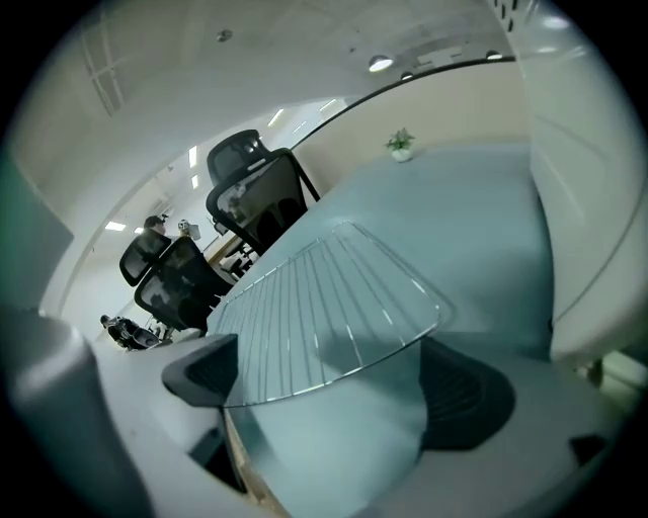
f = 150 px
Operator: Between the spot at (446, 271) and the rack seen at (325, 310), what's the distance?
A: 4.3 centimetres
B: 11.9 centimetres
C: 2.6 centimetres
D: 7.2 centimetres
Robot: B
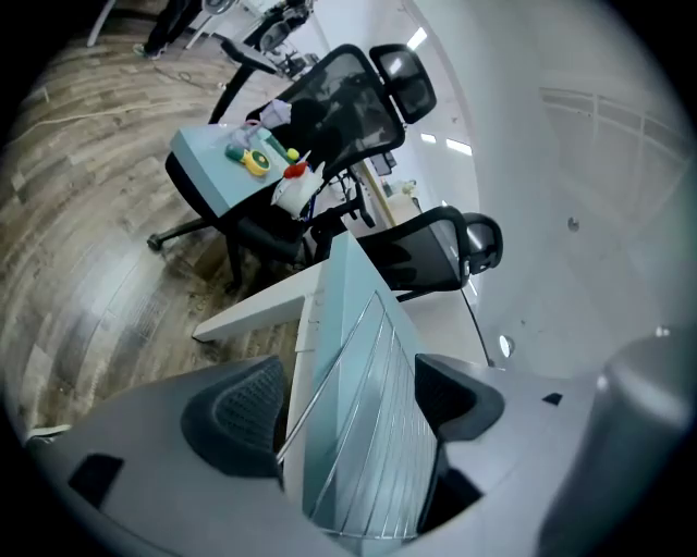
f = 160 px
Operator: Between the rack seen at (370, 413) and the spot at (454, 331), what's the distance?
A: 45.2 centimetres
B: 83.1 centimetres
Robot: B
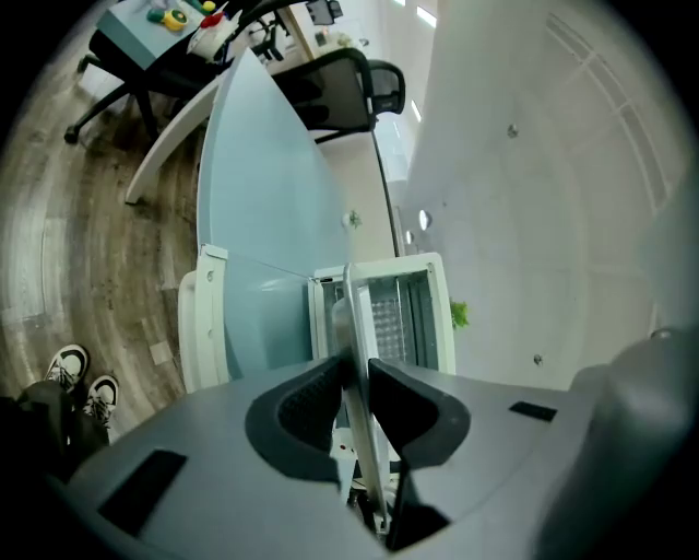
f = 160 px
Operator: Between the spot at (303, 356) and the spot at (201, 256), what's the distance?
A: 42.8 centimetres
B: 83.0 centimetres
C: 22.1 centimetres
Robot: C
